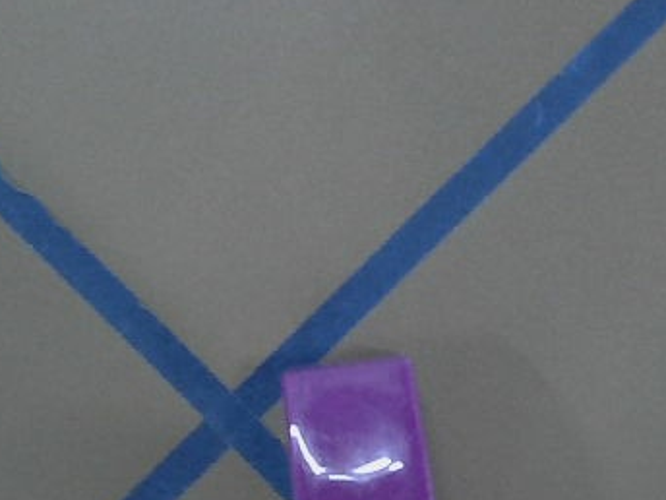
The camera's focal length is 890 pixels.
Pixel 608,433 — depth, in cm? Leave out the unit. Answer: 22.6
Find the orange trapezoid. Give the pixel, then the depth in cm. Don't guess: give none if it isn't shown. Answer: none
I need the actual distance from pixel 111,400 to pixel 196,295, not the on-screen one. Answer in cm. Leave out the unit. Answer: 3.5
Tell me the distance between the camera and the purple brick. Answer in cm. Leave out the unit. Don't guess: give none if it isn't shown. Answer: 19.9
